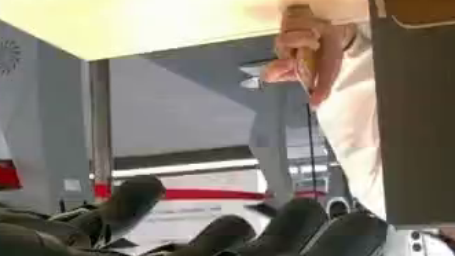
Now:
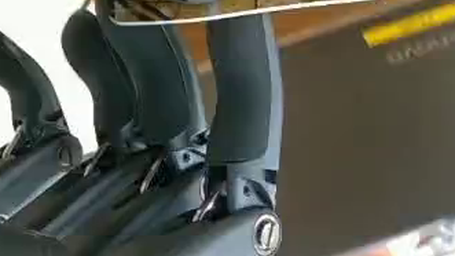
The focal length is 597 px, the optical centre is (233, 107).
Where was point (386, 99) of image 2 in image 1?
out of view
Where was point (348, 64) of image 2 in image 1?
out of view
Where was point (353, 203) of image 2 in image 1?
out of view
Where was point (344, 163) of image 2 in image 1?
out of view
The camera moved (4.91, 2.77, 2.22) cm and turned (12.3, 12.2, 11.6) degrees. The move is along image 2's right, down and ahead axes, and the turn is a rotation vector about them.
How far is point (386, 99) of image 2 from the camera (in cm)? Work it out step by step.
Same point in image 1: out of view, so can't triangulate
Depth ≈ 36.3 cm
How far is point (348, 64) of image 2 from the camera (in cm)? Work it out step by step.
Same point in image 1: out of view, so can't triangulate
Depth ≈ 38.9 cm
